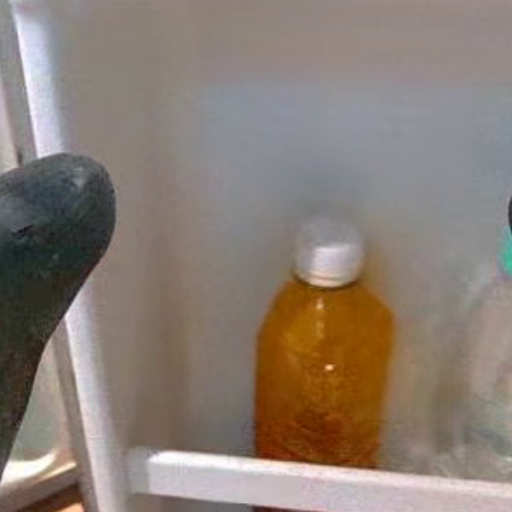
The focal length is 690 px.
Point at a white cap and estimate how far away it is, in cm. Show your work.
Position in the image: (328, 257)
Edges: (329, 217), (329, 287)
Apparent size = 287 - 217 = 70 px
Actual size ~ 2.9 cm
Distance = focal length * actual size / apparent size = 690 * 2.9 / 70 = 28.6 cm
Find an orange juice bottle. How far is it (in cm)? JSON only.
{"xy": [325, 339], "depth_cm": 28.9}
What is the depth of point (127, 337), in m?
0.267
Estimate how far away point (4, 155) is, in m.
0.315
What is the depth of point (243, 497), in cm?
28.5
